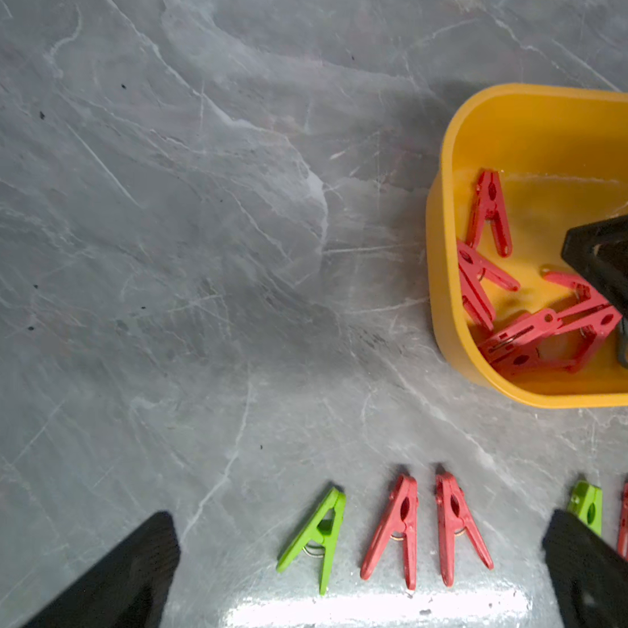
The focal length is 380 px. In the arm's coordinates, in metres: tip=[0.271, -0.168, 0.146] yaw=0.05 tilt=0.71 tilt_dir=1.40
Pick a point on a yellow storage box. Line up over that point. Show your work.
Yellow storage box: at (449, 267)
Where the gripper would land: (327, 459)
Offset right in the picture ≈ 0.052 m
Offset up in the picture ≈ 0.091 m
Picture right, in the arm's axes = (cos(yaw), sin(yaw)) = (cos(0.05), sin(0.05)) = (0.999, 0.050)
Picture up, in the arm's axes = (-sin(yaw), cos(yaw)) = (-0.050, 0.999)
Move = offset right × picture right + offset up × picture up = 0.052 × (0.999, 0.050) + 0.091 × (-0.050, 0.999) = (0.047, 0.094) m
New position = tip + move = (0.271, -0.168) + (0.047, 0.094) = (0.318, -0.074) m
Distance to move = √(0.047² + 0.094²) = 0.105 m
Lined up before the move (within 0.02 m)? 0.105 ≥ 0.02, so no
